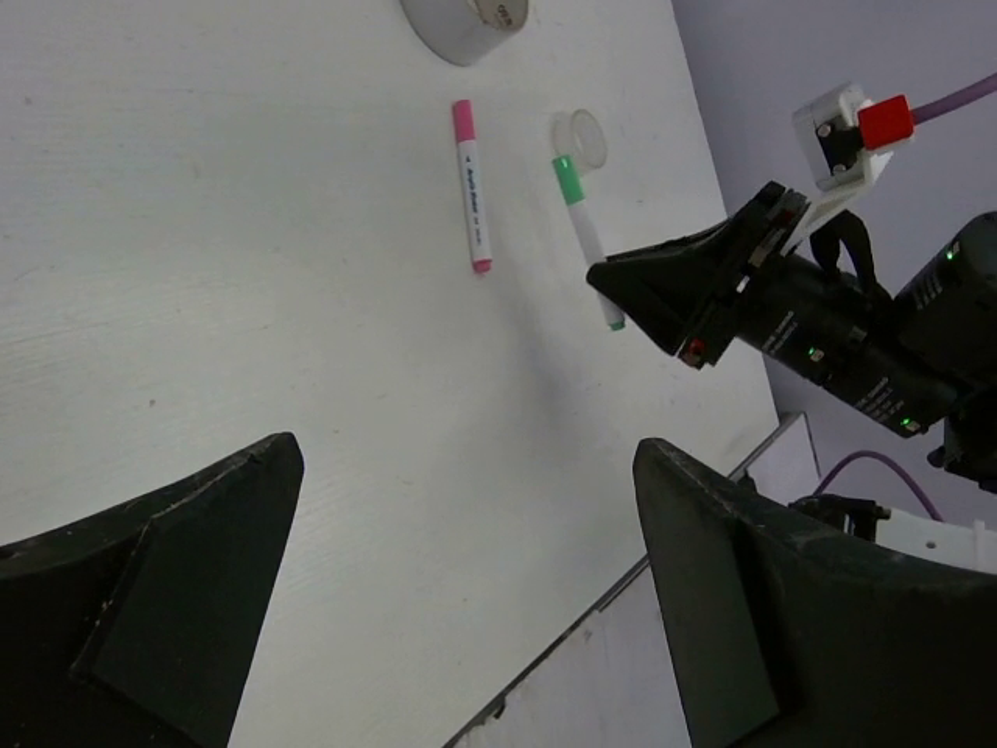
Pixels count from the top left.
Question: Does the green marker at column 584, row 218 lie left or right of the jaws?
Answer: Right.

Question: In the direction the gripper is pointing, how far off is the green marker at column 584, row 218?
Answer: Approximately 253 millimetres.

